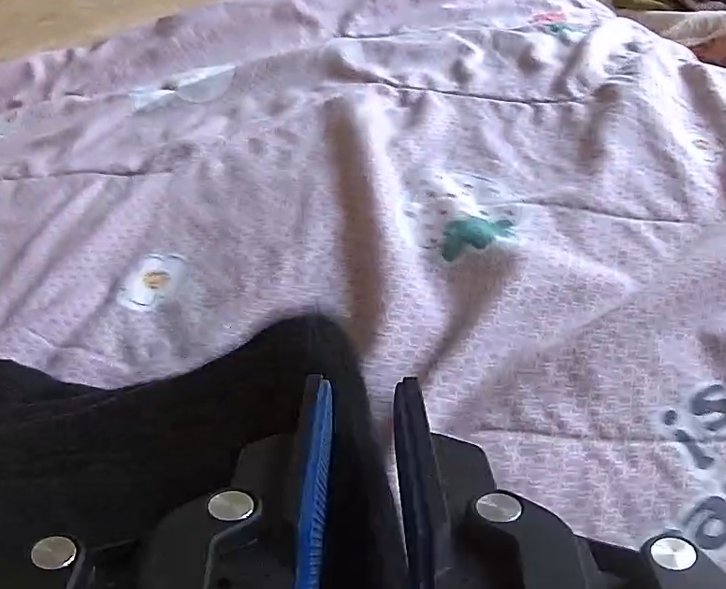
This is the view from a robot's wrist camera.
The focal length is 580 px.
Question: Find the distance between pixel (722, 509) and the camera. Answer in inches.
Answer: approx. 5.4 inches

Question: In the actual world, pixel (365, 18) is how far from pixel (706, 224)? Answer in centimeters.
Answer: approx. 32.2 centimeters

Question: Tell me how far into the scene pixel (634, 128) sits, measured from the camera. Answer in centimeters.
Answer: approx. 28.2 centimeters

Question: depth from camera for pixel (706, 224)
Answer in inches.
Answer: approx. 8.8 inches

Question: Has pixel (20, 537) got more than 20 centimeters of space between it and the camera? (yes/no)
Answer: no

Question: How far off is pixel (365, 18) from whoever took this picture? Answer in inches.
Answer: approx. 16.9 inches

